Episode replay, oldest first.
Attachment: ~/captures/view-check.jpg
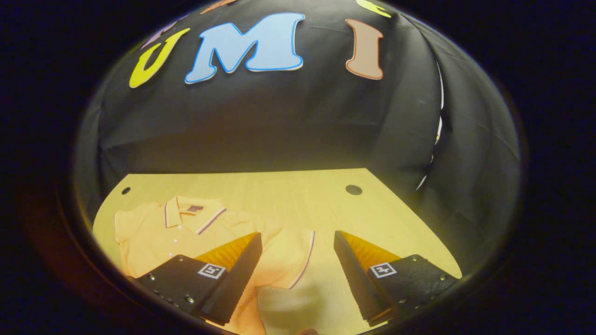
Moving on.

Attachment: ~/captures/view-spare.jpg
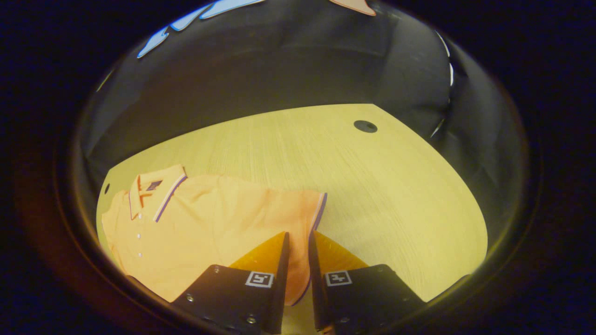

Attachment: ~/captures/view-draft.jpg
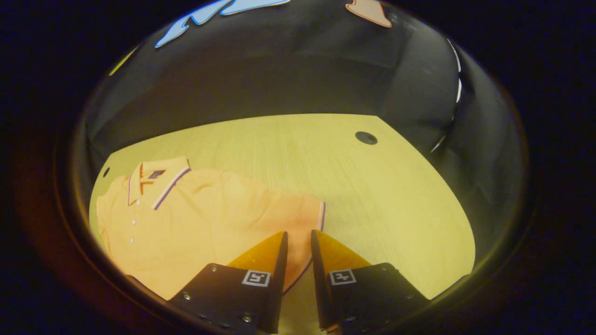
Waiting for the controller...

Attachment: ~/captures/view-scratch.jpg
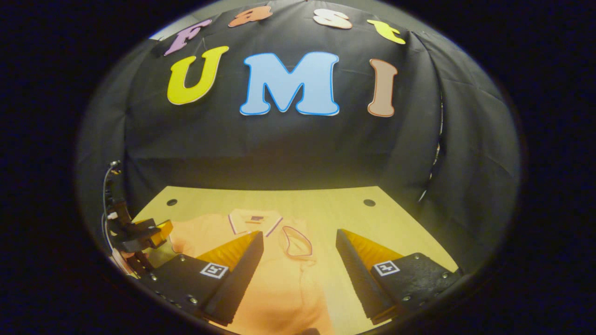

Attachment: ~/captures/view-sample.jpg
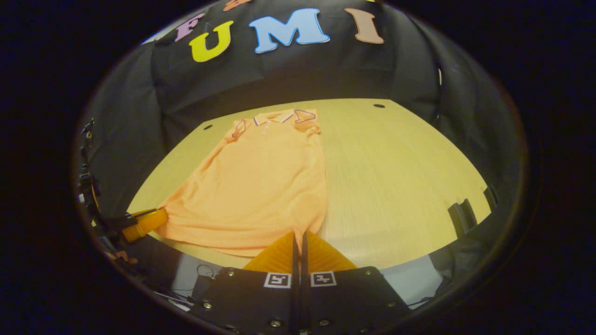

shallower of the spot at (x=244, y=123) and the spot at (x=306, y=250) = spot at (x=306, y=250)
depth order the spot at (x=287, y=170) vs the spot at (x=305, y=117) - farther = spot at (x=305, y=117)
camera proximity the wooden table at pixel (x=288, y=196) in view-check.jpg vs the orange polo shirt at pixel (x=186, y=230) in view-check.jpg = orange polo shirt
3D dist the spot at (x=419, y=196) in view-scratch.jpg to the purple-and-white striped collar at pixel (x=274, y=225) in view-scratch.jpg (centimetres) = 77.5
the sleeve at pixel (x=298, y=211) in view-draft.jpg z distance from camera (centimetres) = 16.7
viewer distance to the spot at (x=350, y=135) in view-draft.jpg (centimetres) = 29.9
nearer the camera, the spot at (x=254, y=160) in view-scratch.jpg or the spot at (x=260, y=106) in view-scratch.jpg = spot at (x=260, y=106) in view-scratch.jpg
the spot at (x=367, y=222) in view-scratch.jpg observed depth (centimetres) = 44.1
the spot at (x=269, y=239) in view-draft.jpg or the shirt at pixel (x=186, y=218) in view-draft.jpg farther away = shirt at pixel (x=186, y=218) in view-draft.jpg
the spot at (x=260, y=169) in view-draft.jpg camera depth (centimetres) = 21.8
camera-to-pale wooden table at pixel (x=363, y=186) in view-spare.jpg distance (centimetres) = 17.4
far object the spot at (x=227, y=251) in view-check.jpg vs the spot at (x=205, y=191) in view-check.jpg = spot at (x=205, y=191) in view-check.jpg
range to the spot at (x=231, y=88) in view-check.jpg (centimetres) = 31.2
